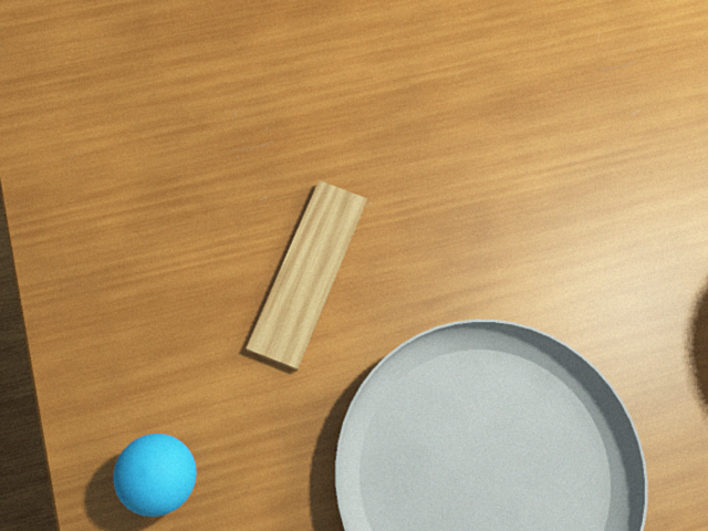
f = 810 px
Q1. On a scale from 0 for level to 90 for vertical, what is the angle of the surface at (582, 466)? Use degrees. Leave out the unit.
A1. 0

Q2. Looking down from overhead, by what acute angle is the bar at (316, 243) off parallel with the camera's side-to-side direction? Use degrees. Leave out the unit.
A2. 69

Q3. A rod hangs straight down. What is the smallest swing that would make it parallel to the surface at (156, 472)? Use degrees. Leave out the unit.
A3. 79

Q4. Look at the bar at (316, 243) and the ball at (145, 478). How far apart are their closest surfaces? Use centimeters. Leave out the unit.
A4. 6.4

